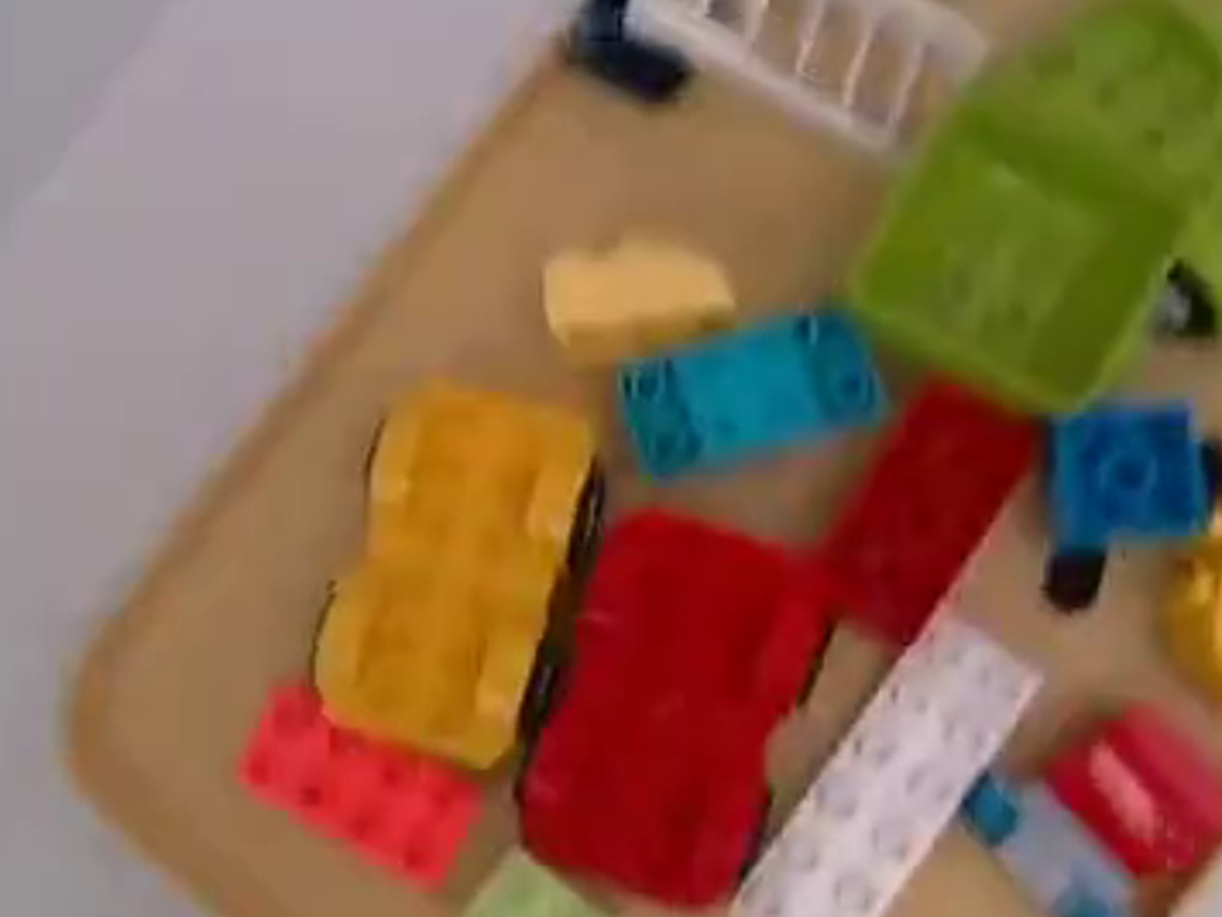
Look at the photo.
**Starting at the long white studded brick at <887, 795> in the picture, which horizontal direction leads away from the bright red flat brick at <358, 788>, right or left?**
right

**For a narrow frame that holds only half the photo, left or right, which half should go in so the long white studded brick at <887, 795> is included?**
right

